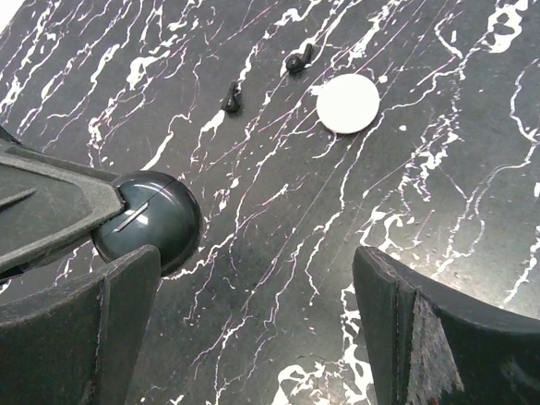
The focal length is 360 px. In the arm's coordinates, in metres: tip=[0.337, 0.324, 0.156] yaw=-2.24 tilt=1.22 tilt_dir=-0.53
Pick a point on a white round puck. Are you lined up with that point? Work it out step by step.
White round puck: at (347, 104)
Where the gripper would land if lowered vertically: (322, 287)
Offset right in the image ≈ 0.031 m
Offset up in the image ≈ 0.141 m
Image right, in the arm's axes = (cos(yaw), sin(yaw)) = (cos(-2.24), sin(-2.24)) = (-0.620, -0.784)
Image up, in the arm's axes = (-sin(yaw), cos(yaw)) = (0.784, -0.620)
Move = offset right × image right + offset up × image up = 0.031 × (-0.620, -0.784) + 0.141 × (0.784, -0.620) = (0.091, -0.112) m
Goal = tip + move = (0.337, 0.324) + (0.091, -0.112) = (0.428, 0.212) m
Length of the move = √(0.091² + (-0.112)²) = 0.144 m
Lined up (within 0.02 m)? 0.144 ≥ 0.02, so no
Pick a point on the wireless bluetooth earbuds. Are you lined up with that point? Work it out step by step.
Wireless bluetooth earbuds: at (230, 99)
Where the gripper would land if lowered vertically: (322, 287)
Offset right in the image ≈ -0.074 m
Offset up in the image ≈ 0.171 m
Image right, in the arm's axes = (cos(yaw), sin(yaw)) = (cos(-2.24), sin(-2.24)) = (-0.620, -0.784)
Image up, in the arm's axes = (-sin(yaw), cos(yaw)) = (0.784, -0.620)
Move = offset right × image right + offset up × image up = -0.074 × (-0.620, -0.784) + 0.171 × (0.784, -0.620) = (0.180, -0.048) m
Goal = tip + move = (0.337, 0.324) + (0.180, -0.048) = (0.517, 0.276) m
Length of the move = √(0.180² + (-0.048)²) = 0.186 m
Lined up (within 0.02 m)? 0.186 ≥ 0.02, so no
